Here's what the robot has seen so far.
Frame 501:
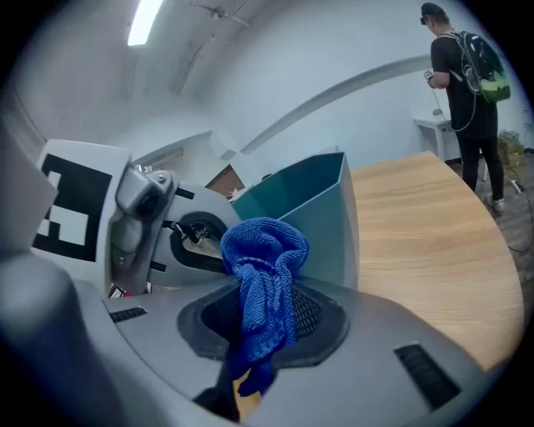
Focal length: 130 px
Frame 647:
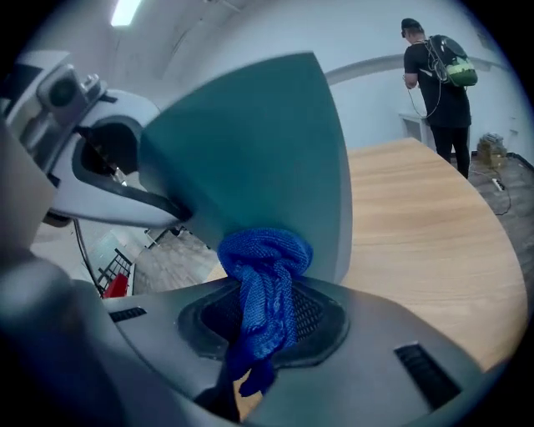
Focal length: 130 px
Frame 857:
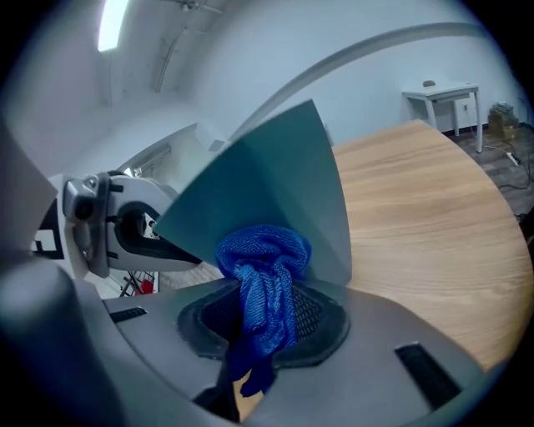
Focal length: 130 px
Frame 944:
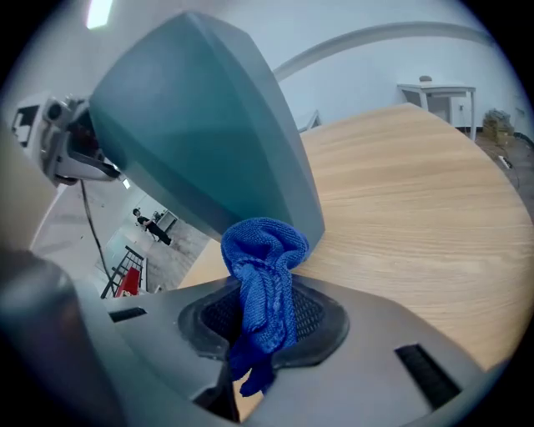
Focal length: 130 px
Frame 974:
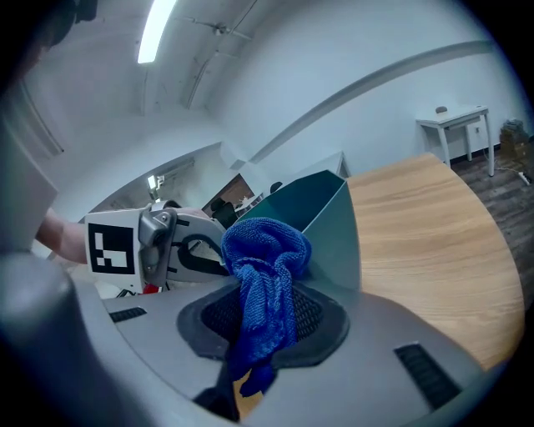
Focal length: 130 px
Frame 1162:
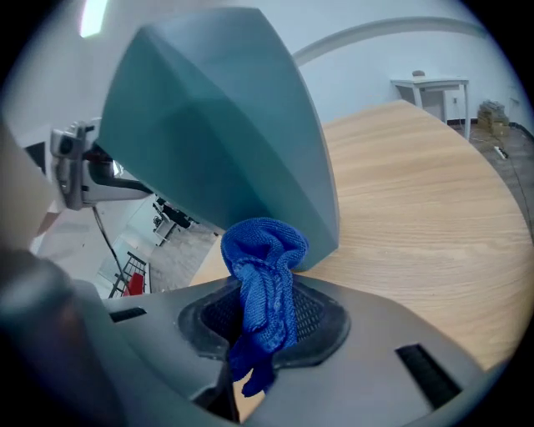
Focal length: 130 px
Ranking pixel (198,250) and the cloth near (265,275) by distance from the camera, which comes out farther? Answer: Pixel (198,250)
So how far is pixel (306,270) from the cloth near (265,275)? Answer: Roughly 0.16 m
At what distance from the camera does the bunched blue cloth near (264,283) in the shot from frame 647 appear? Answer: Roughly 0.08 m
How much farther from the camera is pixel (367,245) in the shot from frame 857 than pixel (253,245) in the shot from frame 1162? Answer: 0.13 m
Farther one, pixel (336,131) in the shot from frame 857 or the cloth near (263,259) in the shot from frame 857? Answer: Pixel (336,131) in the shot from frame 857
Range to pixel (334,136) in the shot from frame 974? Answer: Roughly 1.59 m
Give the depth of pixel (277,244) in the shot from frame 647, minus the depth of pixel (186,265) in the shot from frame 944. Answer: -2.05 m
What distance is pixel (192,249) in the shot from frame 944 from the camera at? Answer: Roughly 2.42 m
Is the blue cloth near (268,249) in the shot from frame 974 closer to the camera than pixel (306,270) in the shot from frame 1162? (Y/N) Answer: Y
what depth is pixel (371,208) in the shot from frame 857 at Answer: Roughly 0.28 m
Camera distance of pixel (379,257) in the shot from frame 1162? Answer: Roughly 0.15 m
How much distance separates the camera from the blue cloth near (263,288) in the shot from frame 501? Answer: Roughly 0.08 m
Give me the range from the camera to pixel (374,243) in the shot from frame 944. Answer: Roughly 0.15 m
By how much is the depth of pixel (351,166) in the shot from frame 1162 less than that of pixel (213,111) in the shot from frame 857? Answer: 1.61 m
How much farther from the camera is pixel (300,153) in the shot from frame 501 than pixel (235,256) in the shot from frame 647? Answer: 1.93 m
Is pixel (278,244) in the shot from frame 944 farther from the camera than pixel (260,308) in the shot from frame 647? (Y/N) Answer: Y
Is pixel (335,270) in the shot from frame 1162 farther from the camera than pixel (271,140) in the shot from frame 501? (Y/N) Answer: N
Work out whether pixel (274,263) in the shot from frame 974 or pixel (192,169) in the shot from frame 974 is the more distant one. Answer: Pixel (192,169) in the shot from frame 974
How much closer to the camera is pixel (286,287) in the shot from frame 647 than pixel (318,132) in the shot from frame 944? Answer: 0.53 m
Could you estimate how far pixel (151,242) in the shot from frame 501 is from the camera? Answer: Roughly 0.09 m
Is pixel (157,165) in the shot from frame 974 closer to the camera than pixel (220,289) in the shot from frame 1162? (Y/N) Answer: N
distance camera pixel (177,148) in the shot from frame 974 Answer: Roughly 1.81 m
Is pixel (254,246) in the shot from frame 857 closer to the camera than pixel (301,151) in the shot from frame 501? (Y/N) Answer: Y
